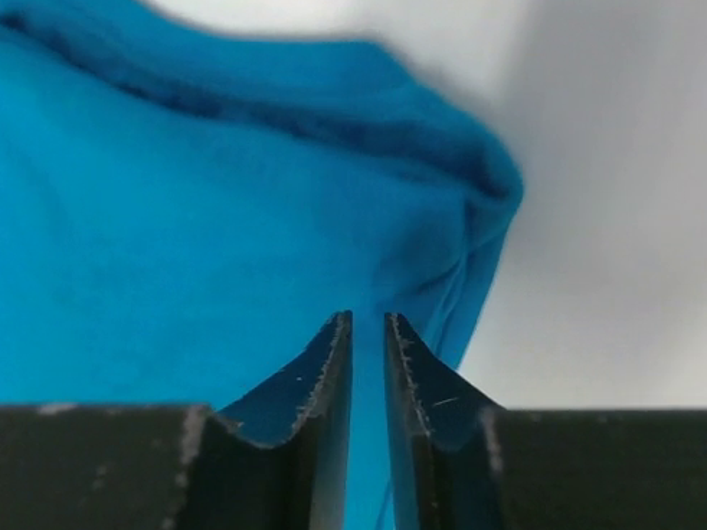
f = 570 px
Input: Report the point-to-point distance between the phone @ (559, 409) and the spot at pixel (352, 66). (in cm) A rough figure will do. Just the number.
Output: Not in the image.
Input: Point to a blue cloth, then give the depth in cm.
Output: (160, 235), 20 cm
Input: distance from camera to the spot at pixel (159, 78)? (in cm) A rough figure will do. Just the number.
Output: 19
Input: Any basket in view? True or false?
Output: False.
